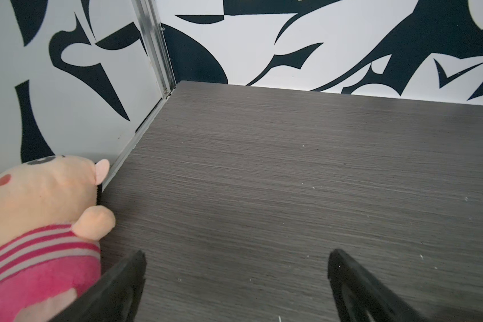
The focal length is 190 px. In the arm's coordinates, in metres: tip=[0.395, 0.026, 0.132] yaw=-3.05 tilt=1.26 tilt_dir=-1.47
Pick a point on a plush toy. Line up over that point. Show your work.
Plush toy: at (31, 222)
Going straight down, the gripper lands at: (236, 309)
Error right in the picture ≈ -0.173 m
Error up in the picture ≈ 0.047 m
Picture right, in the arm's axes = (cos(yaw), sin(yaw)) = (cos(-3.05), sin(-3.05)) = (-0.996, -0.091)
Picture up, in the arm's axes = (-sin(yaw), cos(yaw)) = (0.091, -0.996)
Move = error right × picture right + error up × picture up = -0.173 × (-0.996, -0.091) + 0.047 × (0.091, -0.996) = (0.177, -0.031) m
New position = tip + move = (0.395, 0.026) + (0.177, -0.031) = (0.572, -0.005) m
Distance to move = √(0.177² + (-0.031)²) = 0.180 m
Lined up to begin with (within 0.02 m)? 0.180 ≥ 0.02, so no
